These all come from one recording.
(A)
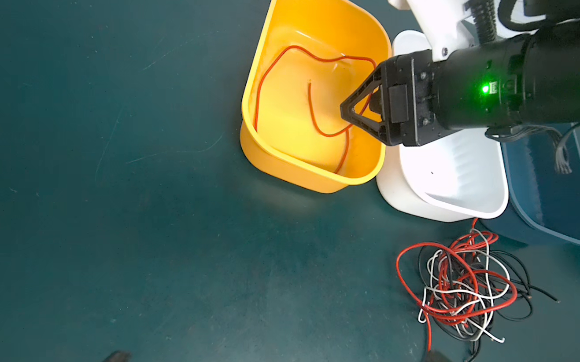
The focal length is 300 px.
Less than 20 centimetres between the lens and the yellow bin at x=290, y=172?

nope

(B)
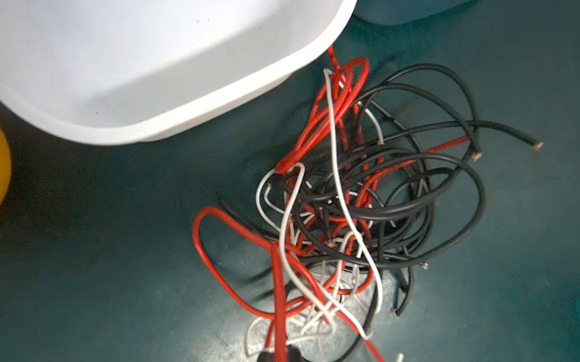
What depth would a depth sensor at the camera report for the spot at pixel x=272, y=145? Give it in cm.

19.3 centimetres

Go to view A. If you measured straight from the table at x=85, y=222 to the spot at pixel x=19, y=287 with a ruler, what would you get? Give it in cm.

6.7 centimetres

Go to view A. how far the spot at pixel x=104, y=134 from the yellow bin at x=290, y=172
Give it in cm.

19.4 centimetres

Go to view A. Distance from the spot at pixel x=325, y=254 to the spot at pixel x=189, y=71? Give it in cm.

25.9 centimetres

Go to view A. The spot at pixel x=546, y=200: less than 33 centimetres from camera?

nope

